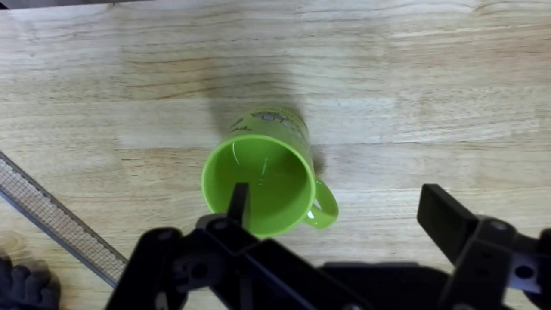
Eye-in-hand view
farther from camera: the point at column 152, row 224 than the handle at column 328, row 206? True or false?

True.

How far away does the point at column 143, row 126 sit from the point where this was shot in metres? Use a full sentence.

The distance between the lens and the point at column 143, row 126 is 0.324m.

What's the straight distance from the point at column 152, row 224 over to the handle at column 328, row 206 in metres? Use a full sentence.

Measured point to point, the point at column 152, row 224 and the handle at column 328, row 206 are 0.217m apart.

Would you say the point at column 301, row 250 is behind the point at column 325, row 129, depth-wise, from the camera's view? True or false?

True.

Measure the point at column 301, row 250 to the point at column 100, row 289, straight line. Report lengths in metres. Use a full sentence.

In the real scene, the point at column 301, row 250 and the point at column 100, row 289 are separated by 0.273m, point to point.

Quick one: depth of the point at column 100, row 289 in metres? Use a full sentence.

The photo places the point at column 100, row 289 at a depth of 0.416m.

